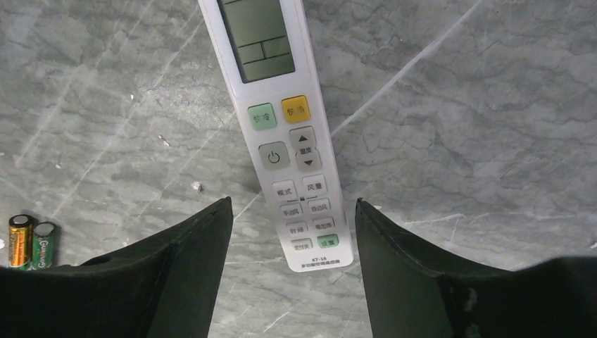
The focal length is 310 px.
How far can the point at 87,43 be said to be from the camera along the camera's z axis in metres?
0.132

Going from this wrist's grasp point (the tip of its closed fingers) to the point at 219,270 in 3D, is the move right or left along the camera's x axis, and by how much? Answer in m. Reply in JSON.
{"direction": "left", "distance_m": 0.030}

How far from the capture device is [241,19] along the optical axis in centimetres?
10.9

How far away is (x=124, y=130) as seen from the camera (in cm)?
15.1

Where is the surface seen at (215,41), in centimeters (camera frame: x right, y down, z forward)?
(-3.3, -4.7, 11.3)

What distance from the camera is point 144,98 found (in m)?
0.143

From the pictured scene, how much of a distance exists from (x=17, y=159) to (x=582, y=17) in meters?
0.273

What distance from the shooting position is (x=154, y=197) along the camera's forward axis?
170 mm

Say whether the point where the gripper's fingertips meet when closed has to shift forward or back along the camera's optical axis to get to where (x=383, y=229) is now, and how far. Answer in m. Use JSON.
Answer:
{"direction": "back", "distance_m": 0.046}

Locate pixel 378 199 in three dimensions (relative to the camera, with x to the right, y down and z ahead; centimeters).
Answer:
(4.0, 1.7, 16.4)

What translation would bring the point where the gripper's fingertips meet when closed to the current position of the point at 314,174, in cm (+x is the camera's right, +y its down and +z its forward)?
(1.0, -1.6, -1.3)

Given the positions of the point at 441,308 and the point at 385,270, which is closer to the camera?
the point at 441,308

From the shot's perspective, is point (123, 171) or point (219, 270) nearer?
point (219, 270)

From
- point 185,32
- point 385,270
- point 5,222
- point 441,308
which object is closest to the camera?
point 441,308

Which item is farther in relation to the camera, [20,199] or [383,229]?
[20,199]

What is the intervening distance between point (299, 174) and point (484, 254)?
0.415 feet

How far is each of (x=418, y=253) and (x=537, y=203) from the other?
123 mm

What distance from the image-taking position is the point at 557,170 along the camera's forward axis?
152 mm

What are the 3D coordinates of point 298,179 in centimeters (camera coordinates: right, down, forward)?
(-0.2, 0.5, 13.7)

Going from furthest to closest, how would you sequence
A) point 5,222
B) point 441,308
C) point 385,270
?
point 5,222 → point 385,270 → point 441,308

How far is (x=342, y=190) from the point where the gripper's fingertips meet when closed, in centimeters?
3.0

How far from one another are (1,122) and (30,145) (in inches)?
0.60

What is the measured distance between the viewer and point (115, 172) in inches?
6.41

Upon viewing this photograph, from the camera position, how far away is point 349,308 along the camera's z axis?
206mm

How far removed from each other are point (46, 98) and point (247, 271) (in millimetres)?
141

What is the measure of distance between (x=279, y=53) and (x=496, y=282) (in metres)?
0.099

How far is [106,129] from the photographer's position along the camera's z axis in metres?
0.151
